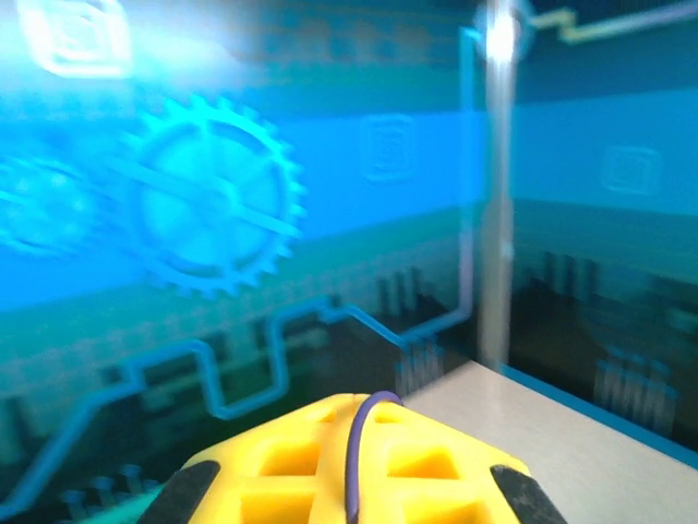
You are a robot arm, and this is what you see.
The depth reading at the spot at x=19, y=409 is 52.5 centimetres.
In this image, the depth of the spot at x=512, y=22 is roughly 80.6 centimetres.
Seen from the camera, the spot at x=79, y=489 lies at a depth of 58.4 centimetres.
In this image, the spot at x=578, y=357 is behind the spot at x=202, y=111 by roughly 29.9 centimetres.
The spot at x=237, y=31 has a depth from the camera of 58.1 centimetres.
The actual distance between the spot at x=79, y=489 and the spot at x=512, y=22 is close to 106.0 centimetres.
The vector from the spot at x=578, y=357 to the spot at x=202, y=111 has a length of 84.5 centimetres.
